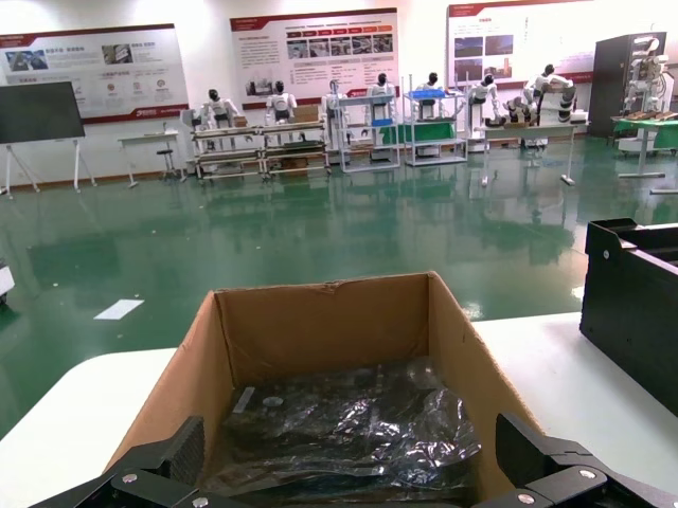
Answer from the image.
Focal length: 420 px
Find the depth of the spot at (478, 358). [meters] A rough figure will do. Answer in a sentence.
It's about 0.3m away.
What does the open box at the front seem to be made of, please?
Brown cardboard
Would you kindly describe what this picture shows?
The picture shows a gripper's black jaws around an open box with crinkled, shiny plastic inside on a white table, with robots, workstations and wall posters across a large room in the background.
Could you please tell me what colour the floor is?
The floor is green.
Tell me how far into the scene the spot at (455, 218) sits, measured from the camera. [meters] A rough figure will do. Tell me briefly.
Maybe 3.9m.
Please tell me the depth of the spot at (628, 474) as seen from the camera. [meters] A rough figure will do. Tell me briefly.
0.4m or so.
am i right that the spot at (69, 44) is further from camera than the spot at (318, 329)
Yes or no?
yes
